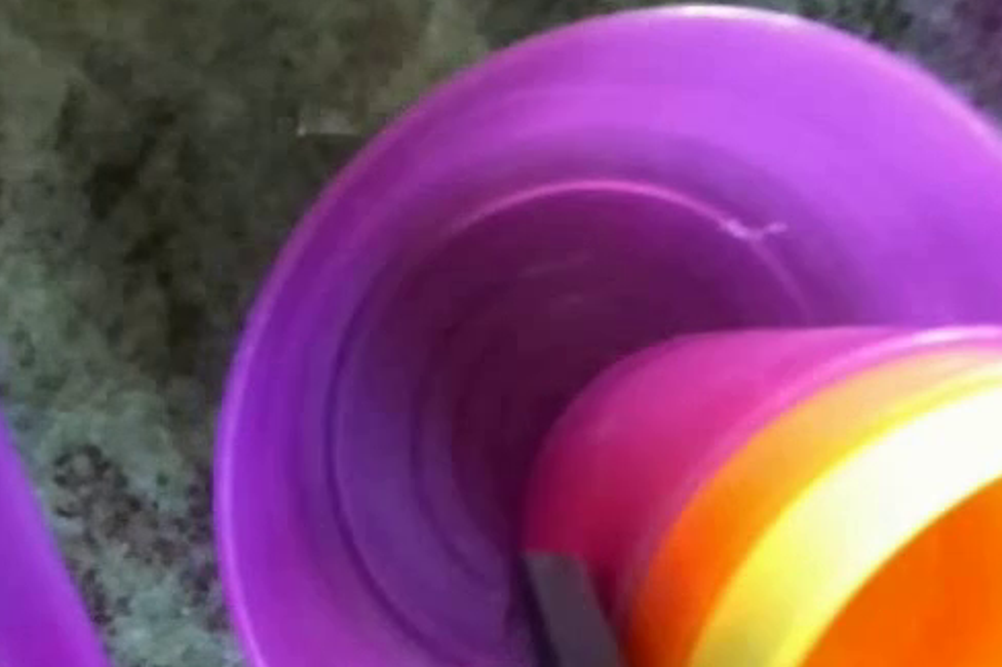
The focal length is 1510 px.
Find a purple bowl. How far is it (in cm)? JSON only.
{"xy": [403, 374], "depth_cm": 22.8}
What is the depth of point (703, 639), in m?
0.130
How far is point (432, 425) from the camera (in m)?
0.232
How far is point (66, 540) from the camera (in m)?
0.237
